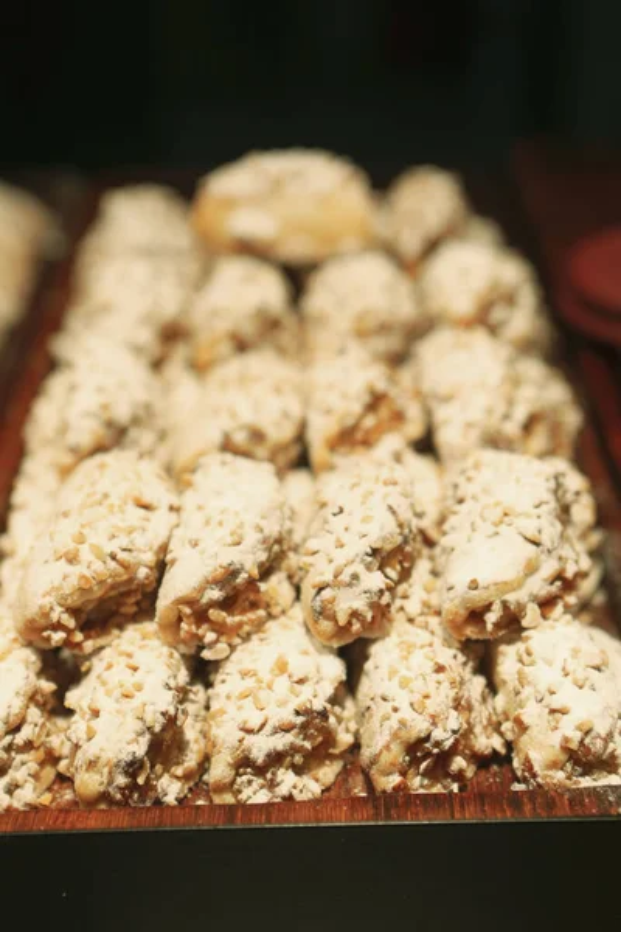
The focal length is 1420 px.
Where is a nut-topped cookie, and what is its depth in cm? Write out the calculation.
Position in the image: (97, 552)
Edge pixels: (45, 646), (148, 460)
Apparent span = sqrt((148 - 45)^2 + (646 - 460)^2) = 213 px
Physical span: about 6.2 cm
Distance from the camera = focal length * physical span / apparent span = 1420 * 6.2 / 213 = 41.3 cm
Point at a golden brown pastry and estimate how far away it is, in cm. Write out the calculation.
Position in the image: (225, 556)
Edge pixels: (204, 656), (246, 459)
Apparent span = sqrt((246 - 204)^2 + (656 - 459)^2) = 201 px
Physical span: about 5.9 cm
Distance from the camera = focal length * physical span / apparent span = 1420 * 5.9 / 201 = 41.7 cm
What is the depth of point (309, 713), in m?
0.40
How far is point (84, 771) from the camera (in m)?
0.39
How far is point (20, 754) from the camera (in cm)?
40.2
